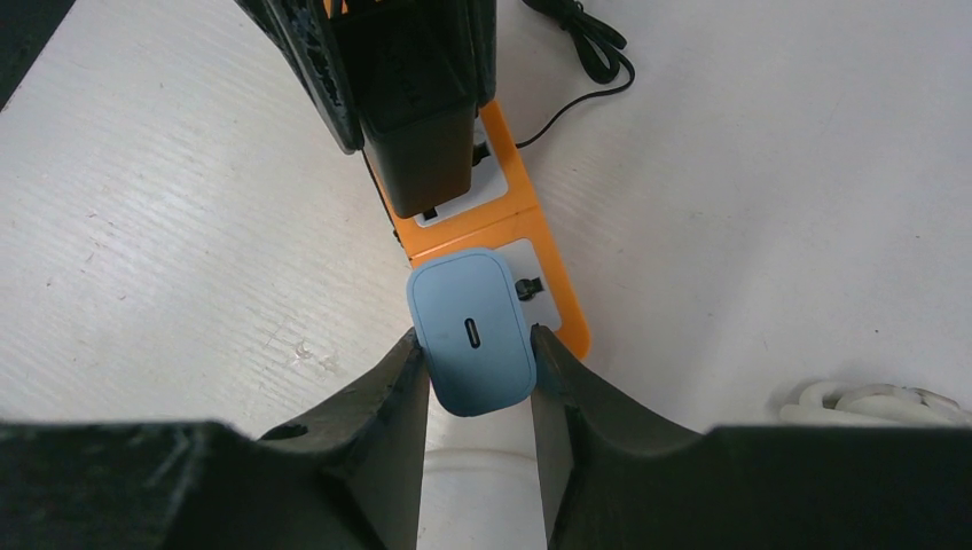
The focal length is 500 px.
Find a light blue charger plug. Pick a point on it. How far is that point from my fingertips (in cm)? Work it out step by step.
Where the fingertips would meet: at (482, 338), depth ≈ 14.9 cm
Light blue charger plug: at (463, 303), depth ≈ 12.6 cm
Forward = object depth - fingertip depth = 12.6 - 14.9 = -2.3 cm
Right of the fingertips ≈ -0.5 cm
Down from the fingertips ≈ -1.2 cm
Straight-line distance = √(forward² + right² + down²) = √((-2.3)² + (-0.5)² + (-1.2)²) = 2.6 cm
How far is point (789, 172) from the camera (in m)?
0.201
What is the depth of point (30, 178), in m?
0.227
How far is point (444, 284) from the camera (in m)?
0.126
